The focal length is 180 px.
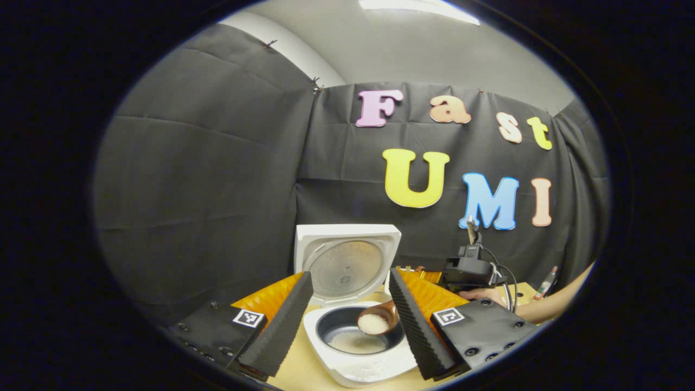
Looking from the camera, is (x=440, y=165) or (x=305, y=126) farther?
(x=305, y=126)

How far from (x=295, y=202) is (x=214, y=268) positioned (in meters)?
0.641

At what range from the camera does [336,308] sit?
1.190 ft

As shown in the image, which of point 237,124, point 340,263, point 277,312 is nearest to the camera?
point 277,312

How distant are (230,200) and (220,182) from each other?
0.098 metres

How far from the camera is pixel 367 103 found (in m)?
0.974

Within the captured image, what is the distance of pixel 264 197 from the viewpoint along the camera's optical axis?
2.617 feet

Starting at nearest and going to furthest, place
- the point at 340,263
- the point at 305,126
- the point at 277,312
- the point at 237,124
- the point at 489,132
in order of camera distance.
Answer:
the point at 277,312 < the point at 340,263 < the point at 237,124 < the point at 489,132 < the point at 305,126

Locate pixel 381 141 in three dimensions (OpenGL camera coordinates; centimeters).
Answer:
(18.6, 36.6, -91.6)

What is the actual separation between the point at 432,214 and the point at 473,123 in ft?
2.169

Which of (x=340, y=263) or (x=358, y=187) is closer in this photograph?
(x=340, y=263)

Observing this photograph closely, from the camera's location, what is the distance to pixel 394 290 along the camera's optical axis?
4.96 inches

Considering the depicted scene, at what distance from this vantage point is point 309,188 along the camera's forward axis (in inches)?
39.56

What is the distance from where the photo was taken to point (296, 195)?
103.4 cm

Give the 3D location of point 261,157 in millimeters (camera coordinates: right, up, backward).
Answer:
(-434, 231, -766)

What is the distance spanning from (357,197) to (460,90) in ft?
3.515

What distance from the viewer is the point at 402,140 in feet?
2.886

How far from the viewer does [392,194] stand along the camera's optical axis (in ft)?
2.833

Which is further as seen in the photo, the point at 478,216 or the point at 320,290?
the point at 478,216

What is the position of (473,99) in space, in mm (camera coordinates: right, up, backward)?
(795, 720, -707)

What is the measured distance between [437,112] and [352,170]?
667 millimetres

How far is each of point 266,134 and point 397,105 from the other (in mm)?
799

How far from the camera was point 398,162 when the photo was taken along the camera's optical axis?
2.820 ft
